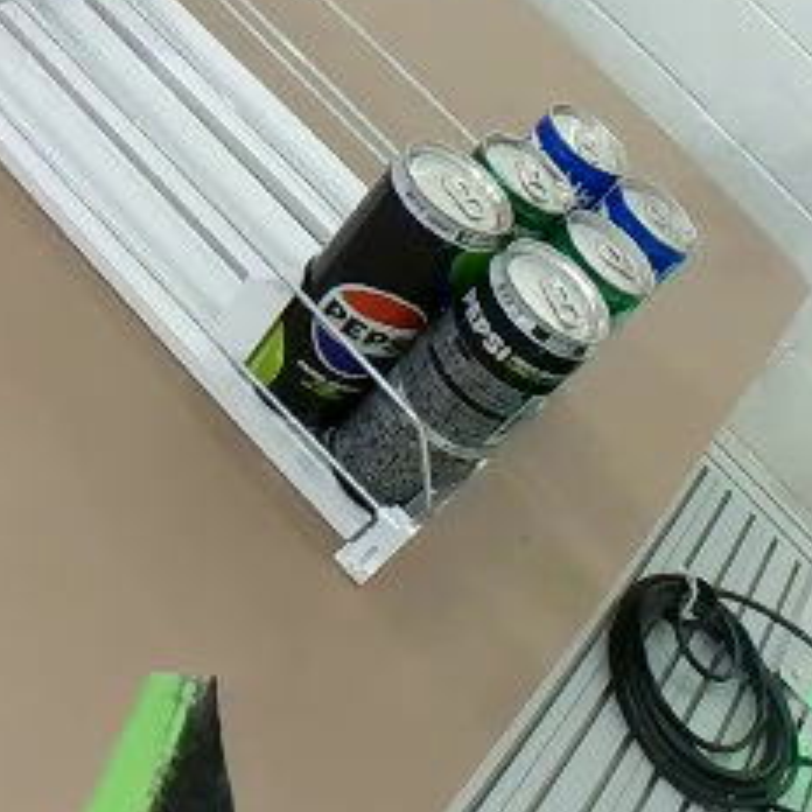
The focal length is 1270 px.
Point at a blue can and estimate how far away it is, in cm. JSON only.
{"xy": [642, 211], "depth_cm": 61.9}
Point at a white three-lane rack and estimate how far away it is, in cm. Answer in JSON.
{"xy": [120, 71], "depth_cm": 69.4}
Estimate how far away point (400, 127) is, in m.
0.843
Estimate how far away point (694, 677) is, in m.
0.859
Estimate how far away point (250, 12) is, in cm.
83.3
